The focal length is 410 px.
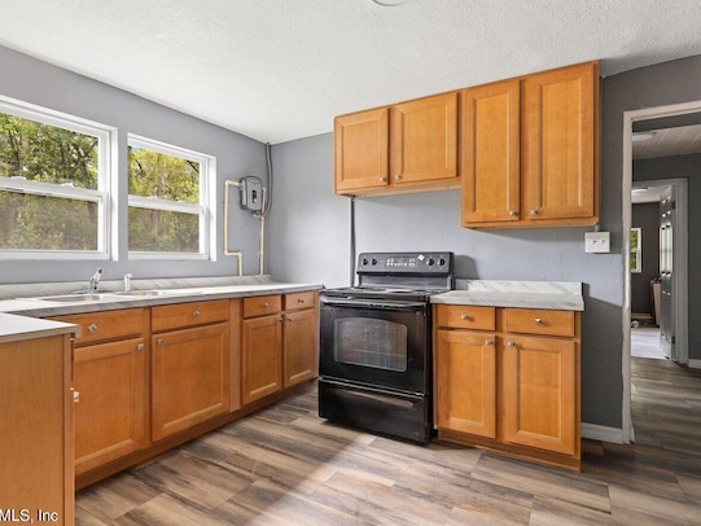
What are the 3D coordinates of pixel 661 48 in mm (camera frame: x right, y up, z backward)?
(1719, 1190, -2348)

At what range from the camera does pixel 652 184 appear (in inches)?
185

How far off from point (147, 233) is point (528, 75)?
2830mm

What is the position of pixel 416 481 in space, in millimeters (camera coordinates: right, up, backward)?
(331, -1105, -2077)

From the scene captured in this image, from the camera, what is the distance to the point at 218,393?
2.59 meters

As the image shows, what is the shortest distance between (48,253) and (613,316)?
3494 mm

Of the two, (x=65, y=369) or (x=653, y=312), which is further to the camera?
(x=653, y=312)

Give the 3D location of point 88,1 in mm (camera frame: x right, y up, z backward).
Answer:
(-1190, 1186, -1790)

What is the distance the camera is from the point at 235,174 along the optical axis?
3.70 m

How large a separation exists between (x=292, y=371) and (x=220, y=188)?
170cm

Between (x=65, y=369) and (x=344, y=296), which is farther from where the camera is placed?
(x=344, y=296)

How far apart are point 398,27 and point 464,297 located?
1502 mm

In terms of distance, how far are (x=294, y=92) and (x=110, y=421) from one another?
90.7 inches

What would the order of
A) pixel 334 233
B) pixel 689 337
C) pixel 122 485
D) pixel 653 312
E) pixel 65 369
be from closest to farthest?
pixel 65 369 → pixel 122 485 → pixel 334 233 → pixel 689 337 → pixel 653 312

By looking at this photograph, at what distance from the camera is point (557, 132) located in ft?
8.13

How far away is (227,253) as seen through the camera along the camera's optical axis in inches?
141

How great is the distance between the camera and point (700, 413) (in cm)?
306

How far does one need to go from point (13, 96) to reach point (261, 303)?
1.89m

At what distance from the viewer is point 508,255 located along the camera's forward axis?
2.92 meters

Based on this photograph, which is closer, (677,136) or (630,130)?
(630,130)

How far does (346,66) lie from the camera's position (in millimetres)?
2453

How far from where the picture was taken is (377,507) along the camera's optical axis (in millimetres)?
1847

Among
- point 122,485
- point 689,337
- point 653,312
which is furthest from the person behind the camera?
point 653,312
